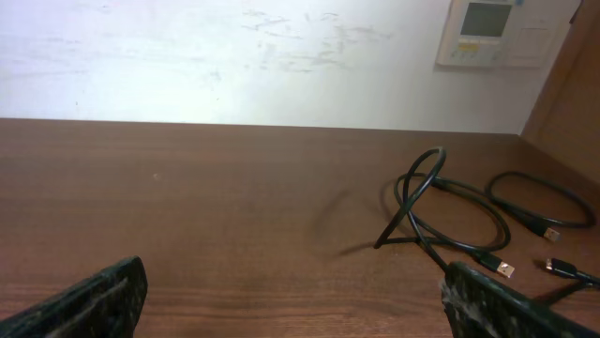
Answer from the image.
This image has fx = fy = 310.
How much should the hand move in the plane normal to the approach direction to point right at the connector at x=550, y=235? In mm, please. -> right by 313 and down by 160
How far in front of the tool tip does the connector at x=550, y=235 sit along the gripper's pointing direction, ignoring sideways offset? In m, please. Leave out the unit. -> 0.236
